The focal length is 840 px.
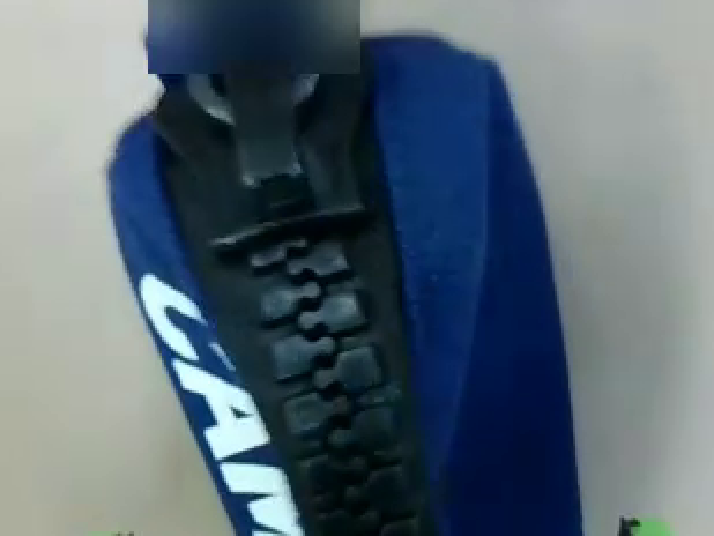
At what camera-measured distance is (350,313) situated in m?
0.11

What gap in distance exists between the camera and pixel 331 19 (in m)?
0.13

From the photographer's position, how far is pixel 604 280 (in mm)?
204

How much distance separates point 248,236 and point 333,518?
0.04 m

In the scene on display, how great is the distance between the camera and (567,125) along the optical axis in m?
0.20

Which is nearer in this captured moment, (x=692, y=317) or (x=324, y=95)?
(x=324, y=95)

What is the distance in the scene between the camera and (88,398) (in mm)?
201

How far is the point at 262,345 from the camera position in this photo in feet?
0.37

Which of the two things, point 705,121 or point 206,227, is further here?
point 705,121

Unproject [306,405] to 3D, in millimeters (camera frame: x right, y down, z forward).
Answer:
(-7, 18, 112)

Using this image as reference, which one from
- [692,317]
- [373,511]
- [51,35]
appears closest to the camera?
[373,511]

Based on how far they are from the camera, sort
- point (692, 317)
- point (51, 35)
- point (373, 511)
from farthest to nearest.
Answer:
point (692, 317) > point (51, 35) > point (373, 511)

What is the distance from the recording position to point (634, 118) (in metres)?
0.20

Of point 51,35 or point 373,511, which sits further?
point 51,35

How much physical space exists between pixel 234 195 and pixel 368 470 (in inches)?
1.66

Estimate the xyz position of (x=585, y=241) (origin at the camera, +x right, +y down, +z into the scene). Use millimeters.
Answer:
(56, -7, 202)

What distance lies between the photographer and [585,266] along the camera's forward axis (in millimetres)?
203

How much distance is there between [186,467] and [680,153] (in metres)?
0.15

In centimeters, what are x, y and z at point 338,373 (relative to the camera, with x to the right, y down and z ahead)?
(-0.2, 1.4, 11.2)

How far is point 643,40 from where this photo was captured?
0.19 metres

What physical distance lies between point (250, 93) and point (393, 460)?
0.06m

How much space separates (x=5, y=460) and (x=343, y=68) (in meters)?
0.14

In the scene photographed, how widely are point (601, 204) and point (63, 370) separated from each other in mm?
139
